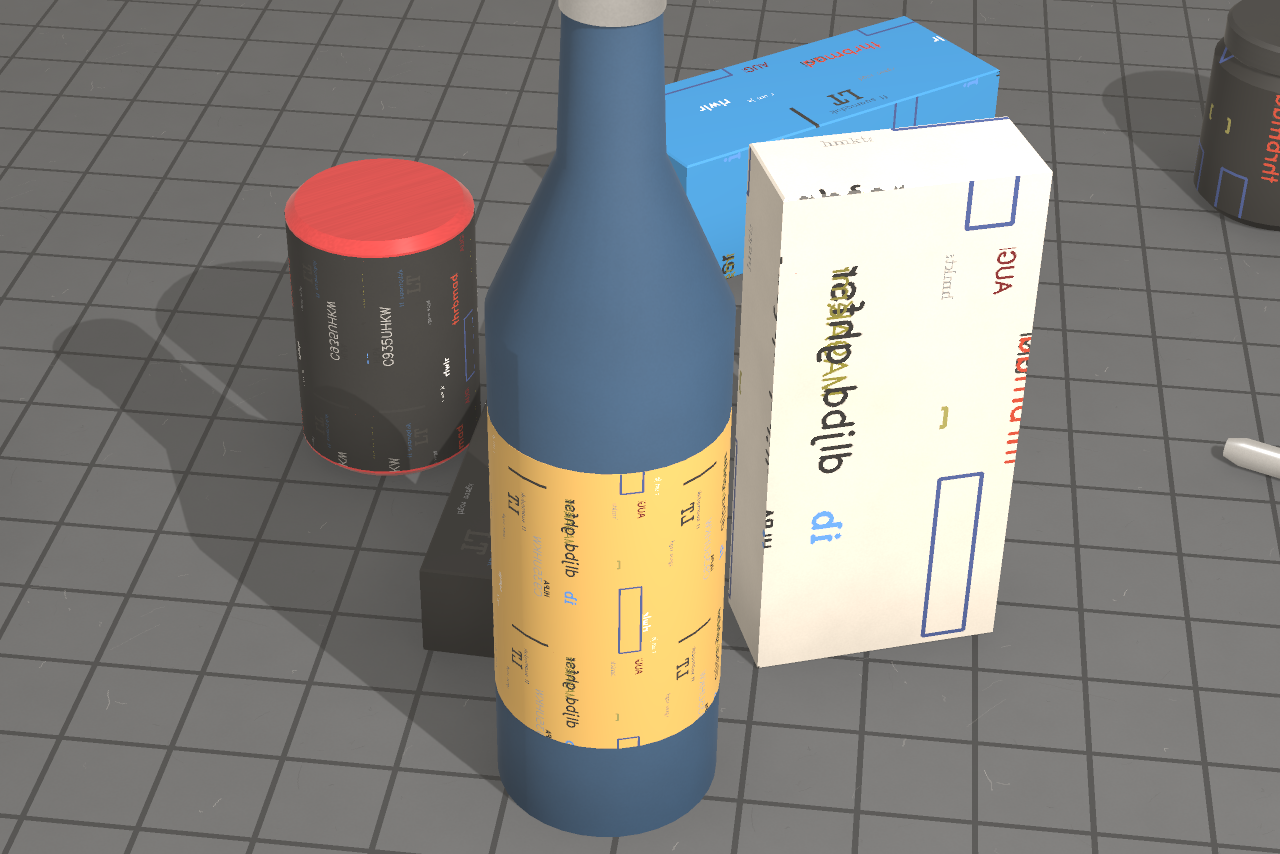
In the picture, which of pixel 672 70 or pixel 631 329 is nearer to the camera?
pixel 631 329

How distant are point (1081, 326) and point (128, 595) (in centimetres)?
43.9

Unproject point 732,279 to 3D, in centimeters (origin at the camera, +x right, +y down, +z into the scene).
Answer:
(4.3, -6.8, 107.0)

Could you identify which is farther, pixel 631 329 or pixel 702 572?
pixel 702 572

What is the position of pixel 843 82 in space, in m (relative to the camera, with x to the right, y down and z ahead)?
(0.096, -0.162, 1.090)

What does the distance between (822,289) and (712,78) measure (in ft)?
1.173

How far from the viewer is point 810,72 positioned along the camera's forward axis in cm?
109.8

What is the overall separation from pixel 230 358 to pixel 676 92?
0.798 ft

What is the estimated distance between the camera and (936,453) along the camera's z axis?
0.807 metres

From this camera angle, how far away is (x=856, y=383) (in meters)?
0.781

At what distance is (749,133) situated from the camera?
104.7 centimetres

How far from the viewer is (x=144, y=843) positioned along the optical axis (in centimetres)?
76.8

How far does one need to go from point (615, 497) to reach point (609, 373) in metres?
0.045

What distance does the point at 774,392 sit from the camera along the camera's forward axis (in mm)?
775

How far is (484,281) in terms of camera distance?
106.5 cm

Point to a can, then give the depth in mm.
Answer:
(385, 314), 891 mm

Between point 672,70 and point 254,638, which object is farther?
point 672,70

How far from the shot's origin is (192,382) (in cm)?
99.4
